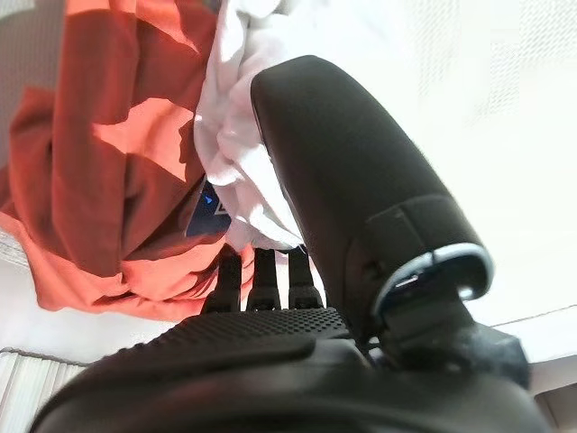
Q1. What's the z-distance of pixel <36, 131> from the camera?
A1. 151 millimeters

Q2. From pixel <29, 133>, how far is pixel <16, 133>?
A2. 8 millimeters

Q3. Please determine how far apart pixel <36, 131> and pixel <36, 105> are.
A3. 14 millimeters

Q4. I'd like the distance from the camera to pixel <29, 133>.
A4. 151 millimeters

